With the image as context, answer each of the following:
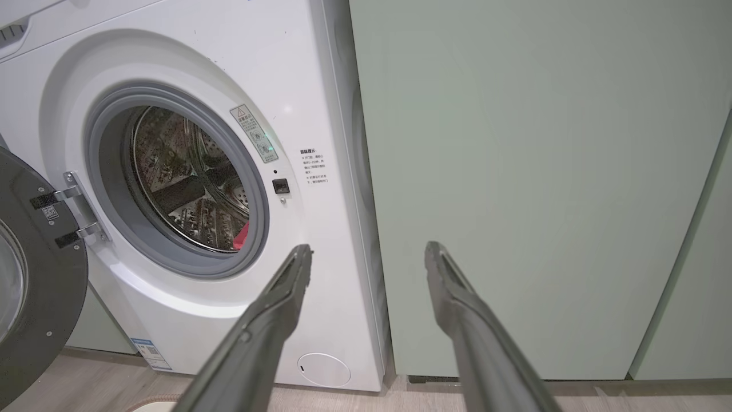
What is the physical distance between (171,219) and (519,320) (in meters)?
0.715

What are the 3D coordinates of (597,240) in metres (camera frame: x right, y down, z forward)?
(0.316, 0.044, 0.370)

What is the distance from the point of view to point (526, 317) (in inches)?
17.29

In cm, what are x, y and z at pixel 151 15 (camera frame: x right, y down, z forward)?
(-26.4, -23.7, 32.3)

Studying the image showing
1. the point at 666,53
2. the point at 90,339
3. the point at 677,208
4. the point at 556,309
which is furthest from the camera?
the point at 90,339

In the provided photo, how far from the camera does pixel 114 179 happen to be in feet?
1.589

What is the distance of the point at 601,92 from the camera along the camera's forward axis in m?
0.299

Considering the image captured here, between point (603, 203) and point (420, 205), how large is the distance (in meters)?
0.234

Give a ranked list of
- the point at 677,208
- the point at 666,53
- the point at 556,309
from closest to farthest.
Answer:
the point at 666,53
the point at 677,208
the point at 556,309

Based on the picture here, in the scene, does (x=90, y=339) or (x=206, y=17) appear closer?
(x=206, y=17)

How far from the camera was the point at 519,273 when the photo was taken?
40.7 centimetres

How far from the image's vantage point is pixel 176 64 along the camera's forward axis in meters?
0.357

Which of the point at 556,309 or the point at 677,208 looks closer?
the point at 677,208

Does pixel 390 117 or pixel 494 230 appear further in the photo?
pixel 494 230

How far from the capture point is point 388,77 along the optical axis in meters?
0.322

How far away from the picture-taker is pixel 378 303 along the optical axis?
0.493m

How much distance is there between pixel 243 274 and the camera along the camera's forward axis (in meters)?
0.511

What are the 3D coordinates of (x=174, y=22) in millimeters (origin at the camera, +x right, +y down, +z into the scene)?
(-233, -226, 322)

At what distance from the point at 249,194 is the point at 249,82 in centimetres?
16.2

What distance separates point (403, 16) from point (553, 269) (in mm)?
389

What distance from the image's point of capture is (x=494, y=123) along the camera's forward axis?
1.073 ft

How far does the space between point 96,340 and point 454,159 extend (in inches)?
38.38

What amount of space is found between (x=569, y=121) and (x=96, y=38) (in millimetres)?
615
